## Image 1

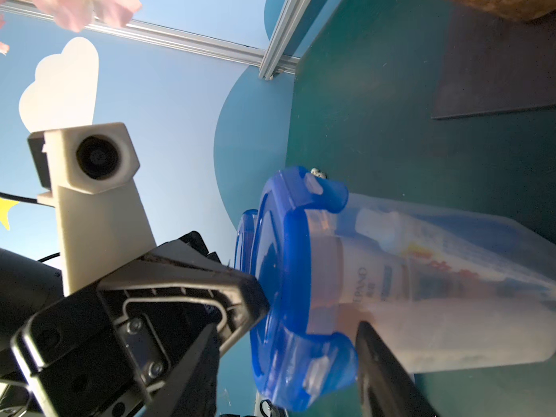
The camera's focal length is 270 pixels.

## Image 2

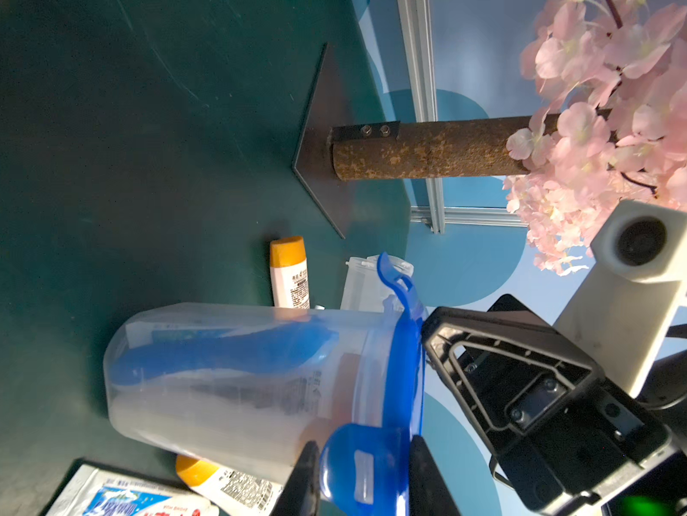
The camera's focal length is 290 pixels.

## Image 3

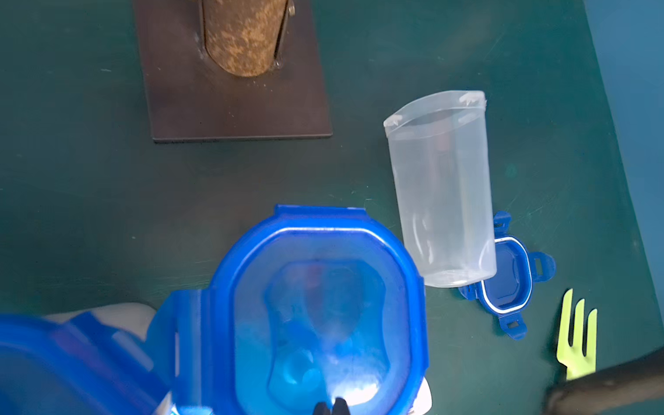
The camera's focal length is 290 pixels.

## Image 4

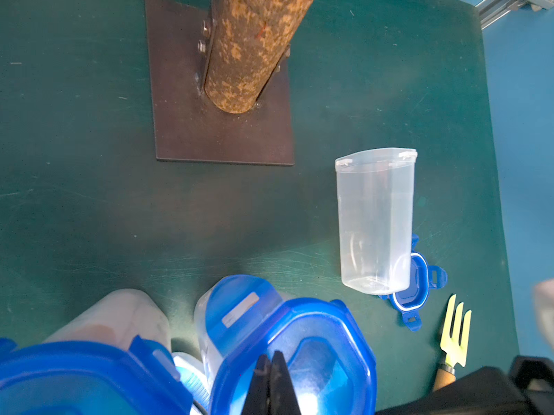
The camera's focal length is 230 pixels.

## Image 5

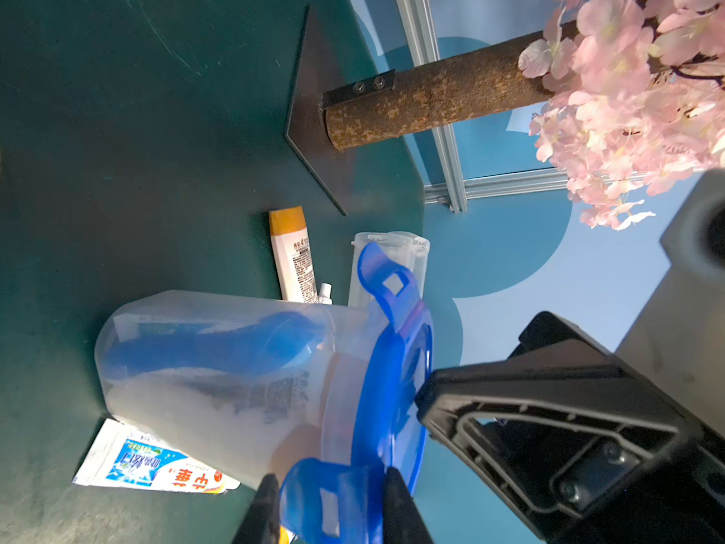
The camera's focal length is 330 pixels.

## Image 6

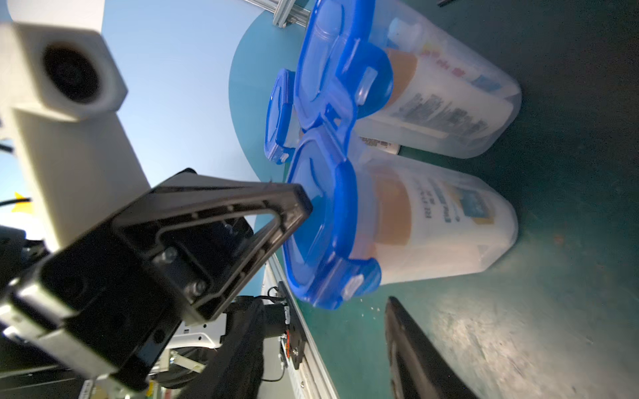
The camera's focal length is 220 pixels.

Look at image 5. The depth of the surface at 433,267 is 32.8 inches.
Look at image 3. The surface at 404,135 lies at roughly 9.3 inches from the camera.
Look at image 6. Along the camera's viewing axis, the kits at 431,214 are 4.7 inches out.
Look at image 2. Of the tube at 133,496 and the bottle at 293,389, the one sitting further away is the tube.
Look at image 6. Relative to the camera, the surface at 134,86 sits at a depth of 23.6 inches.
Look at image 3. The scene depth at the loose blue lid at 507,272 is 12.7 inches.
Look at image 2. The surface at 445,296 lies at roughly 30.3 inches from the camera.
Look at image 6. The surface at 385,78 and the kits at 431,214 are 2.7 inches apart.
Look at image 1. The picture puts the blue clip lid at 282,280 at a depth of 3.8 inches.
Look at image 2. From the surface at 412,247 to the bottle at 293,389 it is 29.9 inches.
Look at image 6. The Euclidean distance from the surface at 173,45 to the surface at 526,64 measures 30.3 inches.
